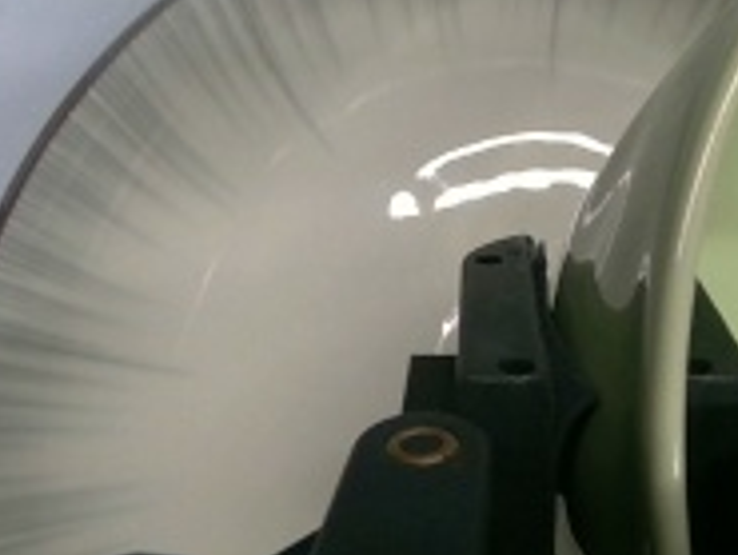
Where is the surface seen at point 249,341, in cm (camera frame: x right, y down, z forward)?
(-1.9, 1.1, 14.8)

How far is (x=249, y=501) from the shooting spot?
0.473ft

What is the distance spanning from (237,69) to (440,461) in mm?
91

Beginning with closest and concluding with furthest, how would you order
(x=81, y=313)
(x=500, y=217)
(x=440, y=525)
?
1. (x=440, y=525)
2. (x=81, y=313)
3. (x=500, y=217)

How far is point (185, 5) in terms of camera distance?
13.1 centimetres

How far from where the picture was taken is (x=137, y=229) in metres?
0.14

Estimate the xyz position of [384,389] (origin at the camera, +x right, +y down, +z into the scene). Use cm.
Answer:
(0.3, 1.9, 15.0)

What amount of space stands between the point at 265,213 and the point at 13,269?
4.2 cm

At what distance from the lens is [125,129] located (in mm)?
133

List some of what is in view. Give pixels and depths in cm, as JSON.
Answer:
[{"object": "plate", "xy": [237, 189], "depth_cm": 14.9}]

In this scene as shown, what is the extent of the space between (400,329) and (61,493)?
2.29 inches

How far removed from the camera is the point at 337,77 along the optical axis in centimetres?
15.2

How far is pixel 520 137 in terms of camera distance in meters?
0.16

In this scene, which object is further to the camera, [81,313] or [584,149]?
[584,149]

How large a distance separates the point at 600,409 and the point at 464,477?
18mm

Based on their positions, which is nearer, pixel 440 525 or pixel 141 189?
pixel 440 525

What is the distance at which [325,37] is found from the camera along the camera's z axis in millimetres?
148

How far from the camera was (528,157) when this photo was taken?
0.521 ft
